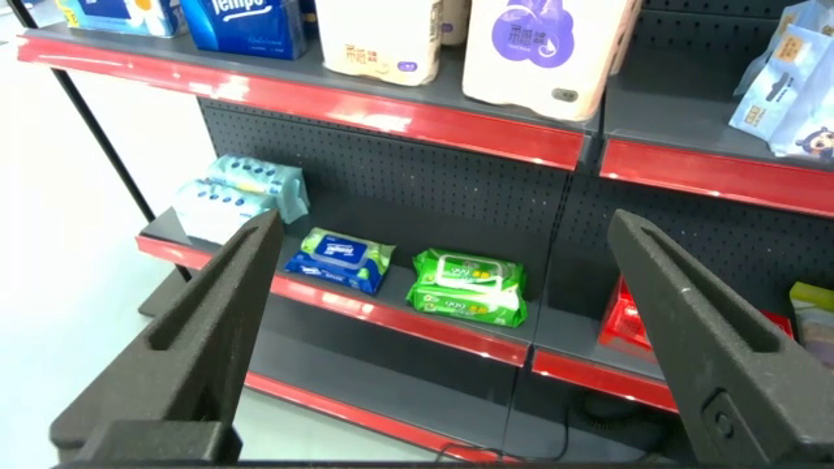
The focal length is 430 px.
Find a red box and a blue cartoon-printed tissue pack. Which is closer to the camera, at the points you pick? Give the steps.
Red box: pixel (623, 336), depth ≈ 67.0 cm
Blue cartoon-printed tissue pack: pixel (241, 26), depth ≈ 53.8 cm
Compare the depths: 53.8 < 67.0
Closer to the camera: blue cartoon-printed tissue pack
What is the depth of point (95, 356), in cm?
108.2
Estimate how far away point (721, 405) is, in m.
0.08
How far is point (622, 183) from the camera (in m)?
0.72
